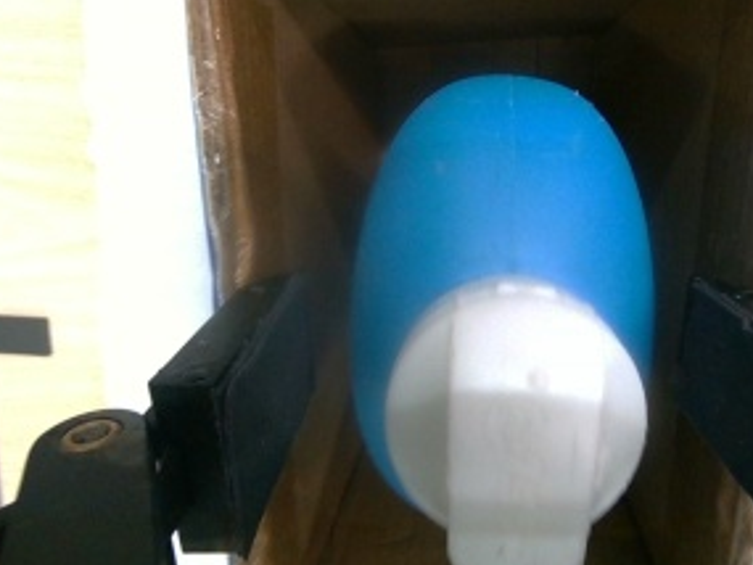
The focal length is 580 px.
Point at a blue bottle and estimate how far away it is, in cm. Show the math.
Pixel: (505, 233)
Opposite edges: (352, 331), (651, 331)
Apparent span = 651 − 352 = 299 px
True span ≈ 4.4 cm
Depth = focal length × true span ÷ apparent span = 580 × 4.4 ÷ 299 = 8.5 cm
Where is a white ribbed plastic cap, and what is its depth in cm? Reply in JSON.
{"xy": [516, 413], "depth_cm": 6.4}
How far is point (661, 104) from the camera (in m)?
0.146
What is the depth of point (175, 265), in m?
0.283
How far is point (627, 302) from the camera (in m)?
0.084
